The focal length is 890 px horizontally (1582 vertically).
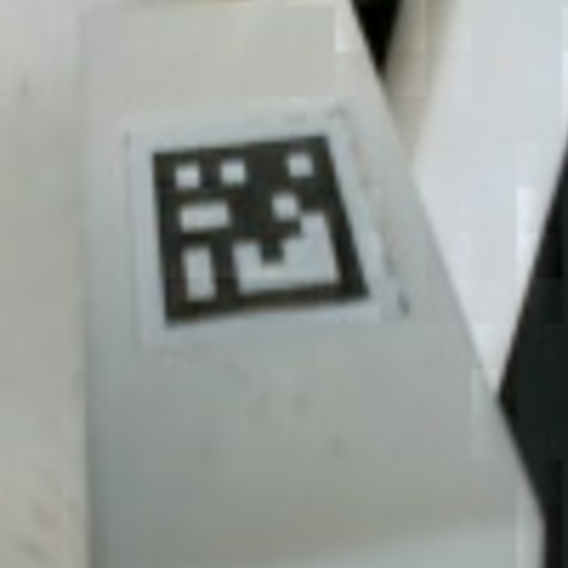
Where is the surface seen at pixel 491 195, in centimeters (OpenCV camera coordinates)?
(3.0, -0.7, 13.0)

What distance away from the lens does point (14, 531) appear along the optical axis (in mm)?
138

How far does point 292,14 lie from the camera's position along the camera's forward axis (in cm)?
10.9

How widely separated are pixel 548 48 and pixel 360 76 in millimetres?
42

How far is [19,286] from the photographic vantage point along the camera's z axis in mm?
147

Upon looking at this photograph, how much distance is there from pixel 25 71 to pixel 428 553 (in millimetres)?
98

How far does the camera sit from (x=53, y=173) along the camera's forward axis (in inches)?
5.71

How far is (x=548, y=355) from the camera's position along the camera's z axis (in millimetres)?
168

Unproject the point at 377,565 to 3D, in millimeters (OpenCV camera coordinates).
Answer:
(7, 11, 64)

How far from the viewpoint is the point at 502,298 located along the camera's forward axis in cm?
13.3

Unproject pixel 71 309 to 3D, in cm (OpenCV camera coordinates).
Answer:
(-3.5, 0.2, 14.8)

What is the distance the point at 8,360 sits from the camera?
0.488ft

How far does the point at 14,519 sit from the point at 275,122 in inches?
2.78

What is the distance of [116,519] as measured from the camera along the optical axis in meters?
0.065

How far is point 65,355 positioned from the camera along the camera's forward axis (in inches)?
5.89

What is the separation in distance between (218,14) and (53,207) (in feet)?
0.165
